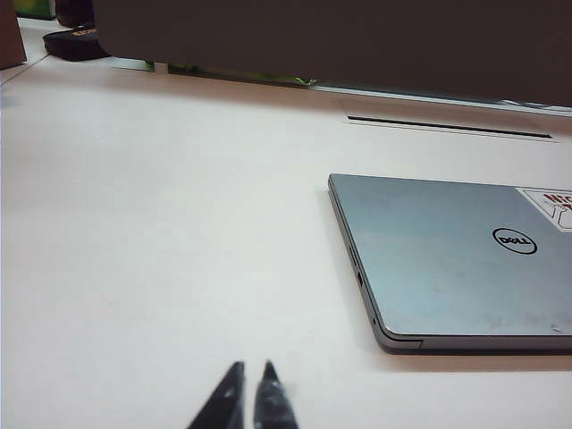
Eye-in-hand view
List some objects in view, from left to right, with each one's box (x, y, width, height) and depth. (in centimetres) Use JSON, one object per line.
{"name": "black case", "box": [43, 24, 67, 37], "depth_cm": 72.7}
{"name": "dark brown panel", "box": [95, 0, 477, 105], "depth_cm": 75.6}
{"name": "gray Dell laptop", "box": [329, 174, 243, 179], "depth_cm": 34.7}

